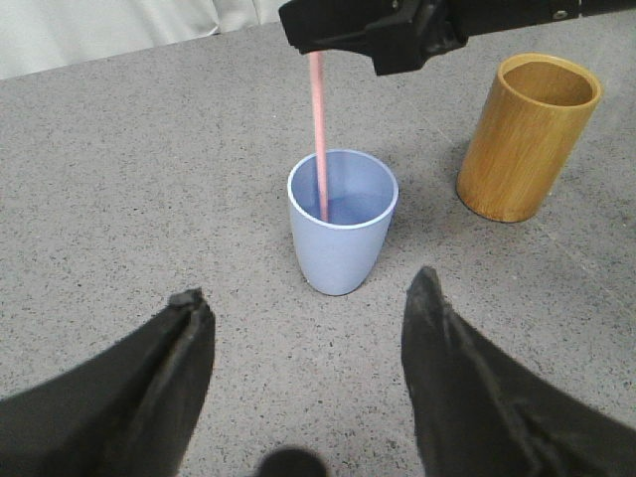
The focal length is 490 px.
Which is nearer to the camera, would you say: point (393, 456) or point (527, 73)?
Checking point (393, 456) against point (527, 73), the one with less depth is point (393, 456).
Tell me how far into the scene point (351, 444) sits, measured from the camera.
The estimated depth of point (351, 444) from the camera is 33.0 cm.
Work out how far point (297, 178) is from the camera's viewpoint.
Point (297, 178) appears at a camera distance of 35.2 cm.
Is point (177, 268) in excess of 100 cm from the lens?
nope
